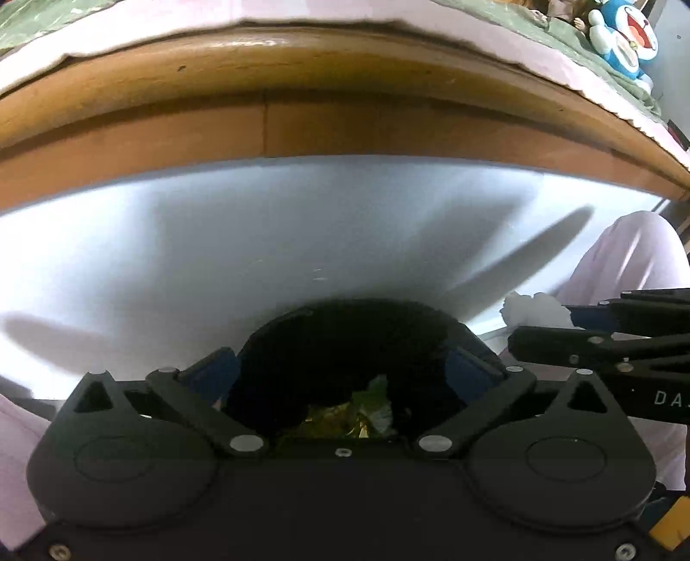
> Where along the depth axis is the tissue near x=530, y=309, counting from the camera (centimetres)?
Close to 15.4 centimetres.
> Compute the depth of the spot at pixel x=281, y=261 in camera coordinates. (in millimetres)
The depth is 235 millimetres.
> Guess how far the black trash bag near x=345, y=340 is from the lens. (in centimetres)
34.9 centimetres or so.
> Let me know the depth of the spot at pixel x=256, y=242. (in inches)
Looks like 8.3 inches.
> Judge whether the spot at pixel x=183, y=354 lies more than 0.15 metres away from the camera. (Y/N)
Y
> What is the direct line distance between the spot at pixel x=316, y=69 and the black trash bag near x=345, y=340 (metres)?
Approximately 0.292 metres.
